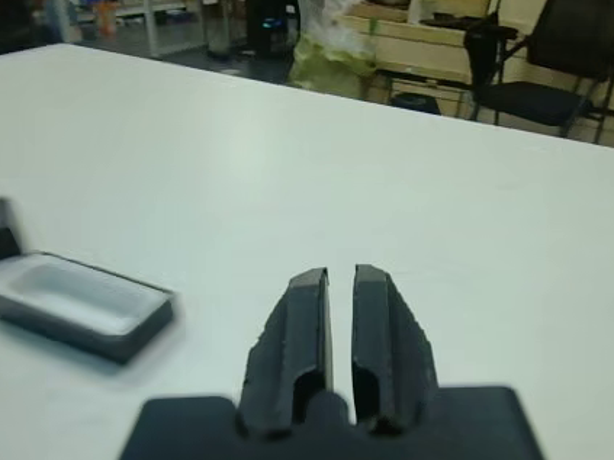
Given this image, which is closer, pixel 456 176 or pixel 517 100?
pixel 456 176

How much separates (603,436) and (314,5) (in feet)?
9.218

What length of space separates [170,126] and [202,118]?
50mm

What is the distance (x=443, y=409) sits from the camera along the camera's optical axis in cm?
5.6

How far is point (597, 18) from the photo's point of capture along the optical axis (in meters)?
2.050

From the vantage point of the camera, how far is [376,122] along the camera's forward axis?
2.069ft

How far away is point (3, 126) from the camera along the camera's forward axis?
56.2cm

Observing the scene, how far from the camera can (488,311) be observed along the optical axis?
290 millimetres

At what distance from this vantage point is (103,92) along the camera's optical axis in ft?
2.277

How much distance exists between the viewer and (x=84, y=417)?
0.216m

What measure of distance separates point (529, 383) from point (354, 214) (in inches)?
8.55

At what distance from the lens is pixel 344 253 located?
34.8 cm

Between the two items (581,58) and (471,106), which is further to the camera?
(471,106)

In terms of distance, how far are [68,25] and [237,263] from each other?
420.5 centimetres

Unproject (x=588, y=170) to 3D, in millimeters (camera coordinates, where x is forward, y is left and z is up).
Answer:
(510, -339, 72)

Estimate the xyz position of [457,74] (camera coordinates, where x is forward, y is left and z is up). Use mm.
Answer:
(2590, -875, 889)

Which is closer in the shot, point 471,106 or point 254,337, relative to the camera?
point 254,337
